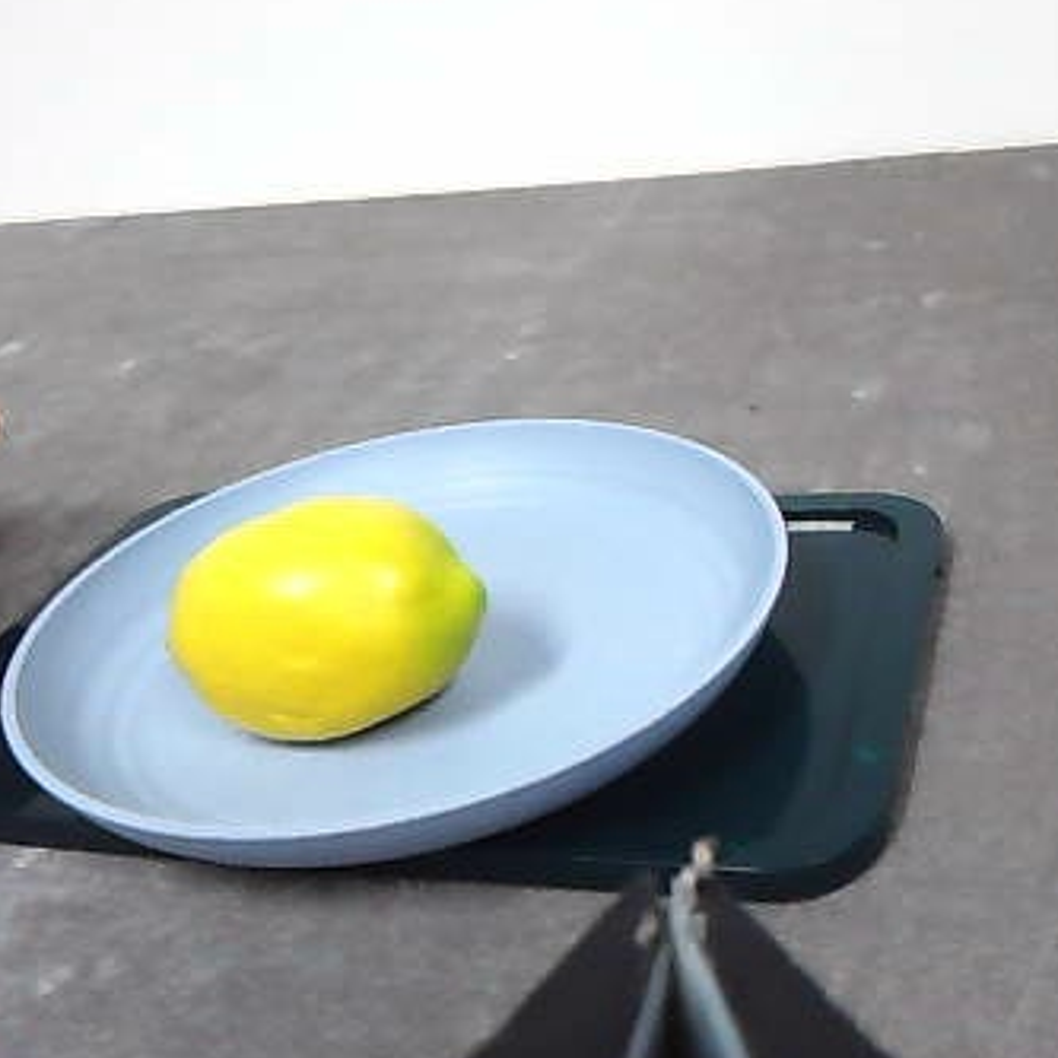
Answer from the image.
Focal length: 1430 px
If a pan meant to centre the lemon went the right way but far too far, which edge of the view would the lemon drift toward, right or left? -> right
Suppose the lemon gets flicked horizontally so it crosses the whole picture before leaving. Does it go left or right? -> right
